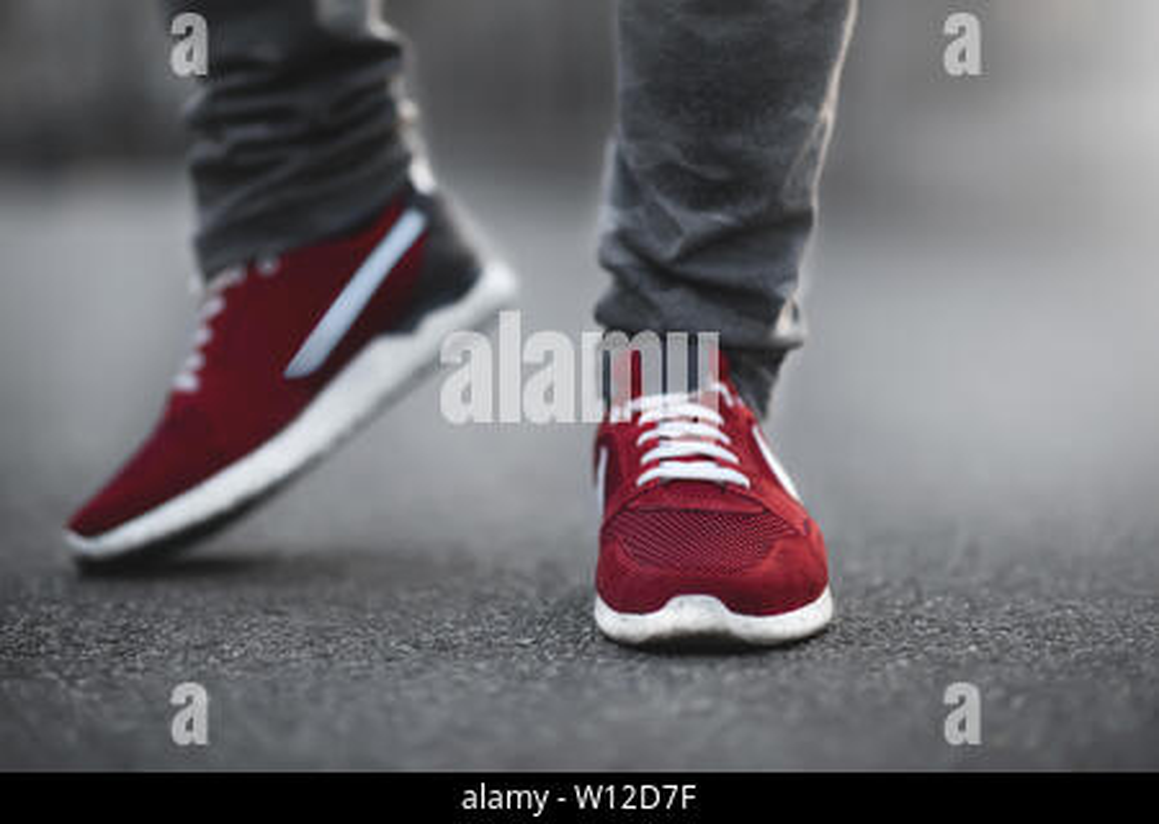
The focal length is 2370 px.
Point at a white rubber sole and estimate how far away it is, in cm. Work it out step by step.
Position in the image: (312, 423)
Endpoints: (81, 557), (513, 284)
Apparent size = √((513 - 81)² + (557 - 284)²) = 511 px
Actual size ≈ 25.3 cm
Distance = focal length · actual size / apparent size = 2370 · 25.3 / 511 = 117.3 cm
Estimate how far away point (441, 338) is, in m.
1.20
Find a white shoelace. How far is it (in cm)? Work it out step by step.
Position in the image: (204, 323)
Endpoints: (173, 390), (261, 261)
Apparent size = √((261 - 173)² + (390 - 261)²) = 156 px
Actual size ≈ 7.7 cm
Distance = focal length · actual size / apparent size = 2370 · 7.7 / 156 = 117.0 cm
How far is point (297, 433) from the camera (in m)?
1.16
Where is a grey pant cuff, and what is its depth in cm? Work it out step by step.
Position in the image: (297, 222)
Endpoints: (197, 256), (408, 184)
Apparent size = √((408 - 197)² + (256 - 184)²) = 223 px
Actual size ≈ 11.2 cm
Distance = focal length · actual size / apparent size = 2370 · 11.2 / 223 = 119.0 cm
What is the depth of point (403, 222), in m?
1.21
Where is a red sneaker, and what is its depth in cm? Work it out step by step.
Position in the image: (289, 374)
Endpoints: (78, 554), (454, 235)
Apparent size = √((454 - 78)² + (554 - 235)²) = 493 px
Actual size ≈ 24.4 cm
Distance = focal length · actual size / apparent size = 2370 · 24.4 / 493 = 117.3 cm
